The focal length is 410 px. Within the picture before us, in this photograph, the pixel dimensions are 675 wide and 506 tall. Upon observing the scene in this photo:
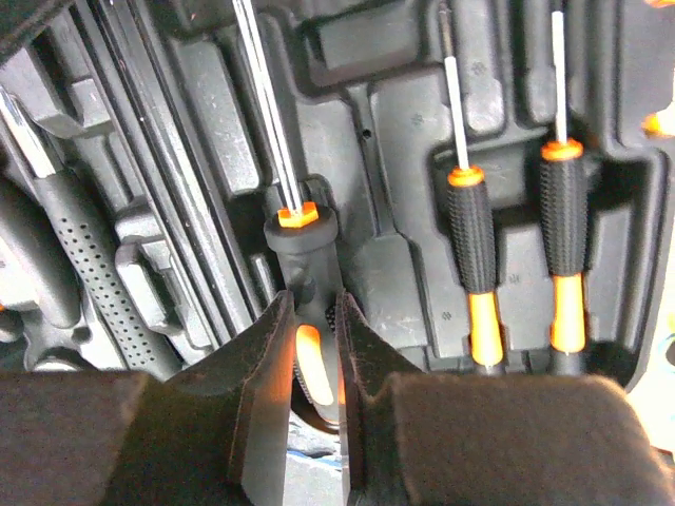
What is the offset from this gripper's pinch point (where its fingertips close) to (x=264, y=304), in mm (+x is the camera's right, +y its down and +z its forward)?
(-21, 2, 14)

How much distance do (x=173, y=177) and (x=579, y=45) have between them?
132 millimetres

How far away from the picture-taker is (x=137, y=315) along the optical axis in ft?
0.582

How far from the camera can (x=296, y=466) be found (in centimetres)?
23.5

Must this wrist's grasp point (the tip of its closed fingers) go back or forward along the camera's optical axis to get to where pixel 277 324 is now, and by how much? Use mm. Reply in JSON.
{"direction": "back", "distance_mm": 39}

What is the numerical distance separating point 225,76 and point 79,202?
3.12 inches

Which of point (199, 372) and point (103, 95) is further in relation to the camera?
point (103, 95)

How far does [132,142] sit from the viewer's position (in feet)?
0.464

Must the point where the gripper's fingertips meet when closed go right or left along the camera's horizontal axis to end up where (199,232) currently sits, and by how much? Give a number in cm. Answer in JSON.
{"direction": "left", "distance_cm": 4.4}

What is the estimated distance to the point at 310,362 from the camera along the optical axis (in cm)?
14.8

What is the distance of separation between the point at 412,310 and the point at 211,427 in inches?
4.45

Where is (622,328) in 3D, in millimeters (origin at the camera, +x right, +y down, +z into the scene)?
(105, 28, 147)

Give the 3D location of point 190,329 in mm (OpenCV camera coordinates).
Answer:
(-63, 35, 179)

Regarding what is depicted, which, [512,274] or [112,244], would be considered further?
[112,244]

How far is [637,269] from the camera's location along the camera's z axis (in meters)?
0.133

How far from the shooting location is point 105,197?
0.532 feet

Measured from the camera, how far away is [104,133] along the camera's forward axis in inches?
5.94

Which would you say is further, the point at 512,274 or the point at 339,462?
the point at 339,462

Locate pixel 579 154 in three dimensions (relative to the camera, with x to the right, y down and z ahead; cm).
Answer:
(7.4, -2.9, 12.3)

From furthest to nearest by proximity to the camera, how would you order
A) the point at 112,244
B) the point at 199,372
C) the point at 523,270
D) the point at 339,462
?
the point at 339,462, the point at 112,244, the point at 523,270, the point at 199,372

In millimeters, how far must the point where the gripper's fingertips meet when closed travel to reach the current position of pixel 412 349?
43

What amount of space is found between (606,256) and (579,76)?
59mm

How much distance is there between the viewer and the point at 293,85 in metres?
0.128

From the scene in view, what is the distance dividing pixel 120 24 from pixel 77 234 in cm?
8.3

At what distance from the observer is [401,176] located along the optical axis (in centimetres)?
13.4

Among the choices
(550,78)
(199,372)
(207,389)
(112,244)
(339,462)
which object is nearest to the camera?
(207,389)

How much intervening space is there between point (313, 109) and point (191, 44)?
0.138ft
